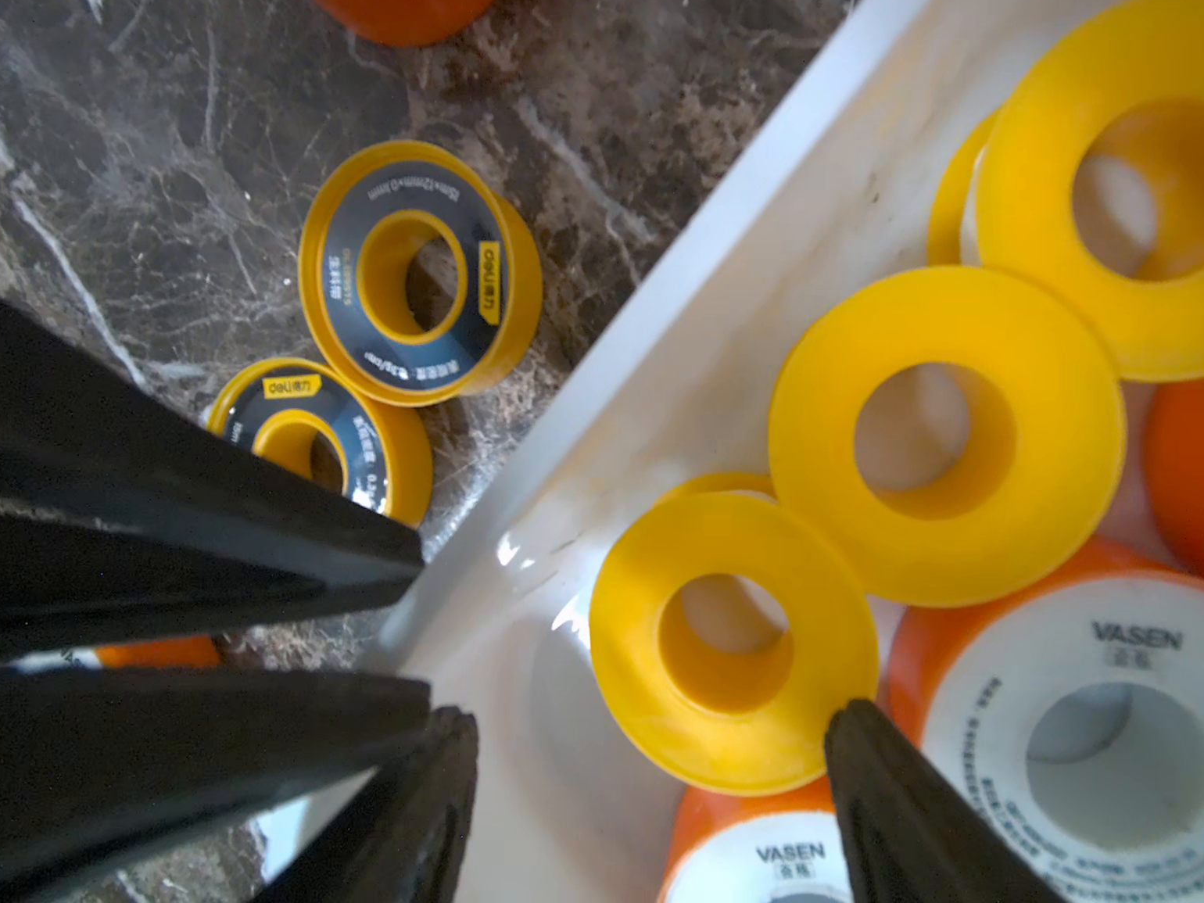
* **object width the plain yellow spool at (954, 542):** 6 centimeters
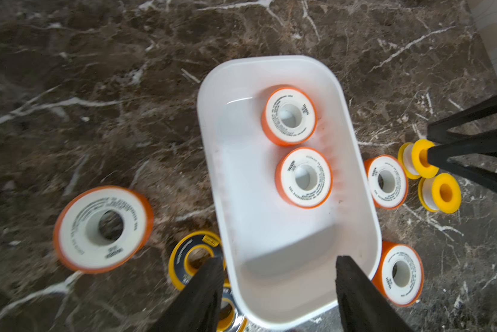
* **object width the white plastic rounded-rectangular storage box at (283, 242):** 16 centimeters
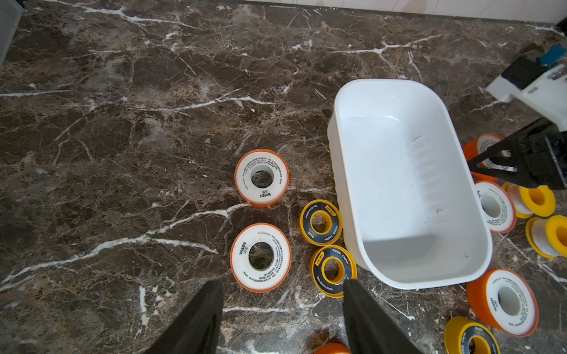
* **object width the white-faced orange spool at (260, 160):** 7 centimeters
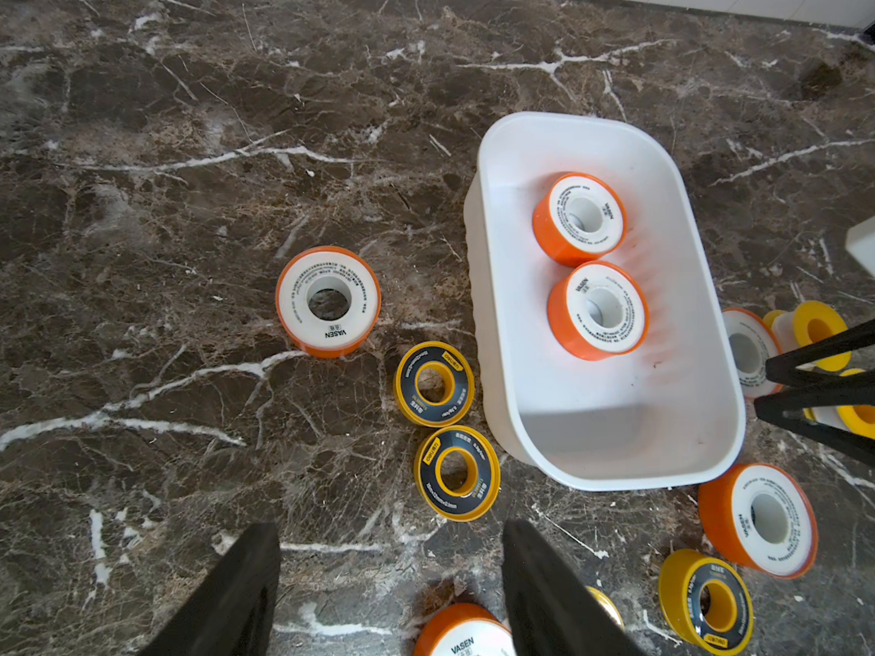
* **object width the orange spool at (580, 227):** 7 centimeters
